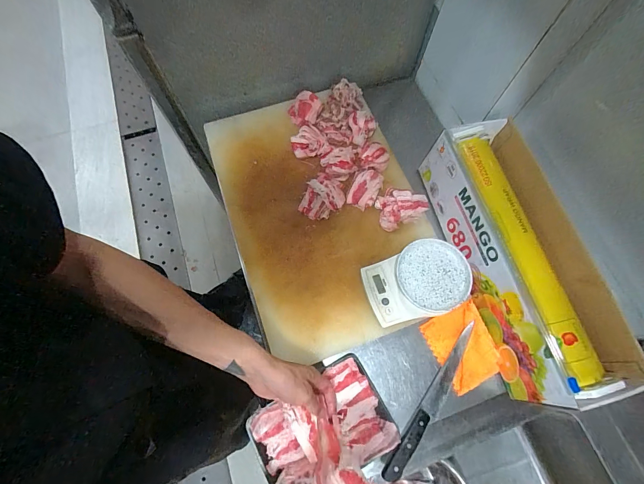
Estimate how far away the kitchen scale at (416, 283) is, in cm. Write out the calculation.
Edges: (371, 308), (467, 260)
Actual span across the view ≈ 20.4 cm
Span in pixels = √((467 − 371)² + (308 − 260)²) = 107 px
Focal length ≈ 300 px
Depth = focal length × actual span / span in pixels = 300 × 20.4 / 107 = 57.2 cm
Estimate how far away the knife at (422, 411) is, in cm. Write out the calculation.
Edges: (473, 324), (385, 481)
Actual span across the view ≈ 32.2 cm
Span in pixels = √((473 − 385)² + (481 − 324)²) = 180 px
Depth = focal length × actual span / span in pixels = 300 × 32.2 / 180 = 53.7 cm
